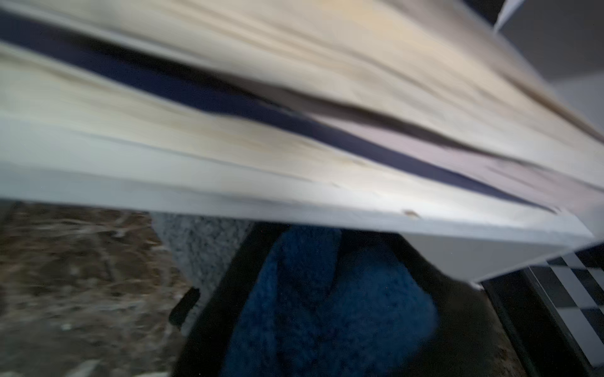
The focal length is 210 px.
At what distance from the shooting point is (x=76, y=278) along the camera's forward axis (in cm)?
12.9

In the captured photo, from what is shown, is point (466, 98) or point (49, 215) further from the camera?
point (49, 215)

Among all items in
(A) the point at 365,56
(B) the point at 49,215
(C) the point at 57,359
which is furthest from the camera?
(B) the point at 49,215

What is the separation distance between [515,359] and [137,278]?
1.101 feet

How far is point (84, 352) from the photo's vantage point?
4.49 inches

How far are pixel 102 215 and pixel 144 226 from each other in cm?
2.8

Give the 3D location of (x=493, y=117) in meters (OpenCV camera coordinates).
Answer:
(0.051, -0.019, 0.056)

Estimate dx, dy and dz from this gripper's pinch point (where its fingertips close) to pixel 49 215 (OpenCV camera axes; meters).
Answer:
(-0.172, -0.037, 0.047)

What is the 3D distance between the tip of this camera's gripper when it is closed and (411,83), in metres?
0.090

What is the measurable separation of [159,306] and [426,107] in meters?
0.170

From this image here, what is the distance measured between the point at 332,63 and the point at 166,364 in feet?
0.538

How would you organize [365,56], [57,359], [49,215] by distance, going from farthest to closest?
[49,215] > [57,359] > [365,56]

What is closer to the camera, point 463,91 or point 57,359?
point 463,91

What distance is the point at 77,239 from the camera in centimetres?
14.0

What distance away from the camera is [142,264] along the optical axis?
14.4 centimetres

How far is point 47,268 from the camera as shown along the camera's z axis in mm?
127

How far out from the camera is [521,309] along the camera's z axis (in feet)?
0.683

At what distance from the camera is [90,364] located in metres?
0.112

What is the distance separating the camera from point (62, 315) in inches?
4.67

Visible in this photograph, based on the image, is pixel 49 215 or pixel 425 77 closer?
pixel 425 77

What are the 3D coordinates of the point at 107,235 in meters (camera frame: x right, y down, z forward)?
(-0.133, 0.028, 0.146)

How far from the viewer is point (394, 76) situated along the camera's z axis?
4.6 centimetres

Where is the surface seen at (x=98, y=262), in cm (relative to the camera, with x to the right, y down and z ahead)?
(-13.0, 4.2, 13.7)

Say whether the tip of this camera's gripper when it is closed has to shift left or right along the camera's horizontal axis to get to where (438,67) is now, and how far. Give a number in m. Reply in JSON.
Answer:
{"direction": "right", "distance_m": 0.026}

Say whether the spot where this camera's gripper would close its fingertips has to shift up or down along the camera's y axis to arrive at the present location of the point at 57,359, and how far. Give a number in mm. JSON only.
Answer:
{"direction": "down", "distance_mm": 30}

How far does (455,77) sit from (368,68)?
0.071 feet

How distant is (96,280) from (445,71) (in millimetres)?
196
